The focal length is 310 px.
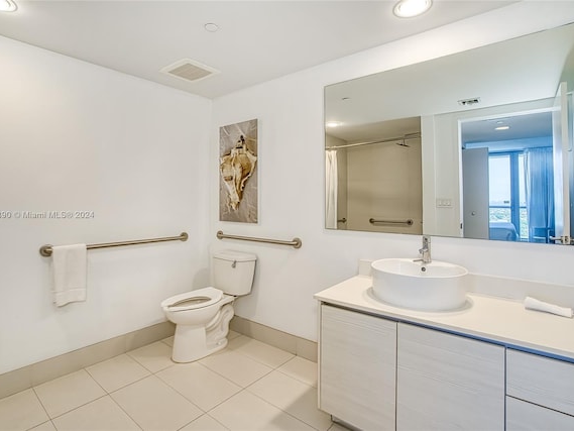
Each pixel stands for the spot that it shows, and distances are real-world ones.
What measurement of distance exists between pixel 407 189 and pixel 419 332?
87 cm

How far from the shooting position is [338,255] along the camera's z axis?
2.10 meters

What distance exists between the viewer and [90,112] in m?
2.18

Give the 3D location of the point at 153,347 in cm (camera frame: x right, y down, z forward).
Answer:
(-107, 106, 247)

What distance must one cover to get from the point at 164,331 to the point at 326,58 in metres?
2.51

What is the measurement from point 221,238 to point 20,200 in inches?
56.6

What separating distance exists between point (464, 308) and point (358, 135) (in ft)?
3.93

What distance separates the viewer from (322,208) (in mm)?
2193

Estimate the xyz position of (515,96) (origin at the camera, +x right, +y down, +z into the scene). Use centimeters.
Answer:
(113, -59, 151)

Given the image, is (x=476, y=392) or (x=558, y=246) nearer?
(x=476, y=392)

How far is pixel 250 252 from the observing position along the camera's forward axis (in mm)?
2641

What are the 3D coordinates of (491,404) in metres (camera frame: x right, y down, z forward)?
(0.76, 0.70, 1.13)

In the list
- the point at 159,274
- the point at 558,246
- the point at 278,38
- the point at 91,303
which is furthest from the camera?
the point at 159,274

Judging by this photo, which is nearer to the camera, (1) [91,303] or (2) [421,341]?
(2) [421,341]

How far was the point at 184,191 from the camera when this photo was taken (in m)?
2.77

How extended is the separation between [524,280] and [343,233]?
992 millimetres

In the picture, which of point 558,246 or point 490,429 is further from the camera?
point 558,246

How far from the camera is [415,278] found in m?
1.36

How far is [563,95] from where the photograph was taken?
1.42 metres

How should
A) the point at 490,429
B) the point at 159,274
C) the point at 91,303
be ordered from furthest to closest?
the point at 159,274 > the point at 91,303 > the point at 490,429

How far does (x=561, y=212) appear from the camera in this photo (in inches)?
55.5

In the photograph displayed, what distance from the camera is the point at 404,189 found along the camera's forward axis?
1860 millimetres

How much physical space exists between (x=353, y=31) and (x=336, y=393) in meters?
1.97
